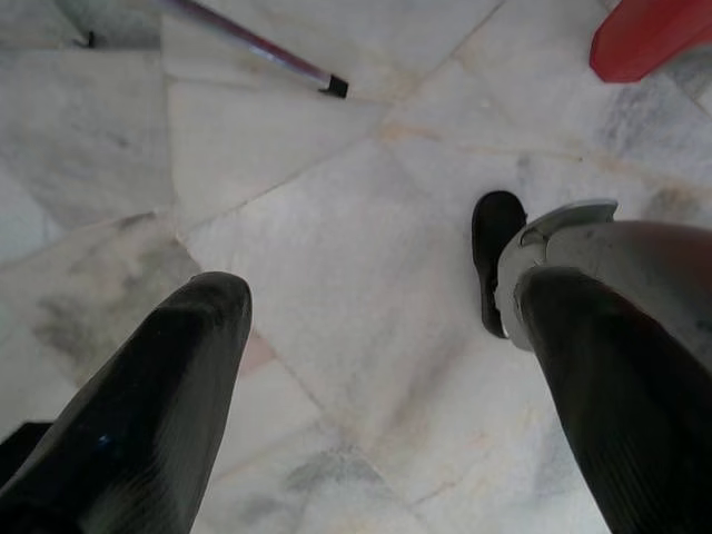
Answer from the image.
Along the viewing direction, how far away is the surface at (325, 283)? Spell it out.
Sixty-five centimetres.
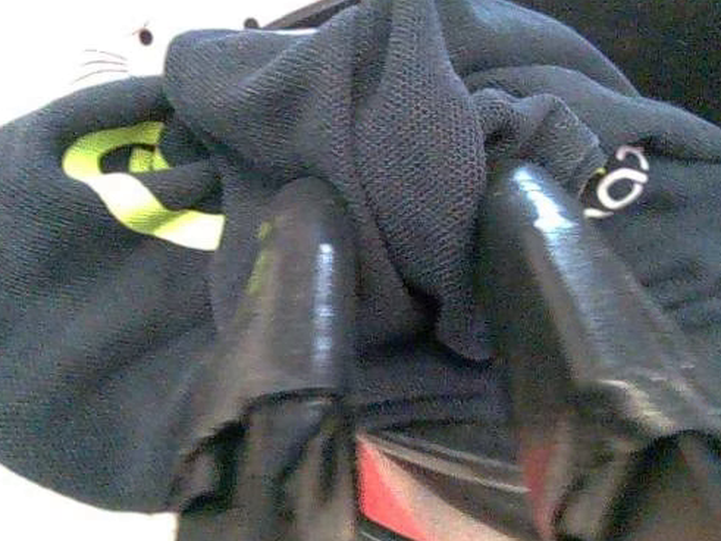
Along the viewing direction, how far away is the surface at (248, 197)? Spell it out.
Eleven centimetres.
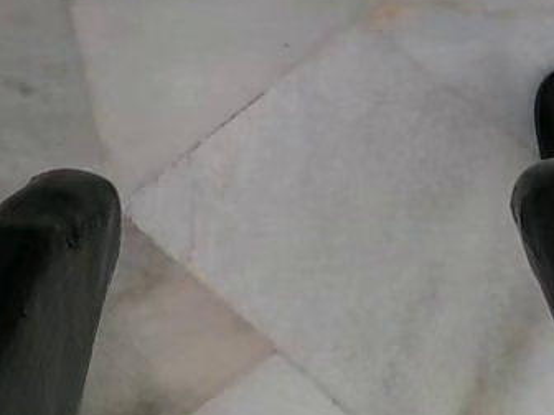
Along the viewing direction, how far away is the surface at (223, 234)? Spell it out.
Seventy centimetres.
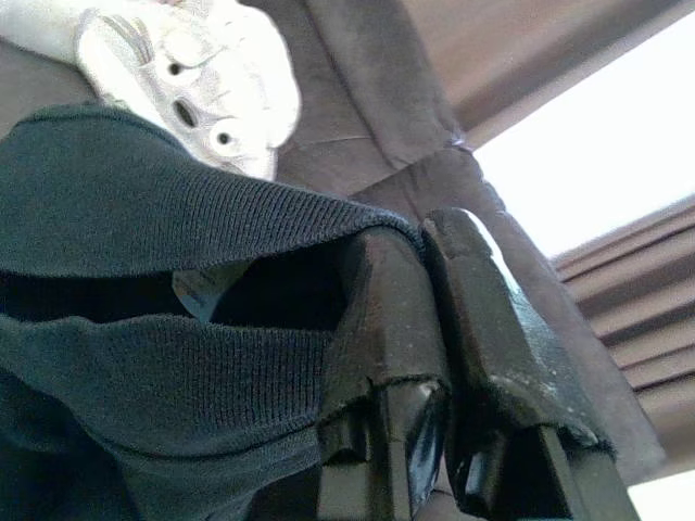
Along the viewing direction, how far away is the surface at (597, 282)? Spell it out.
One hundred ten centimetres.
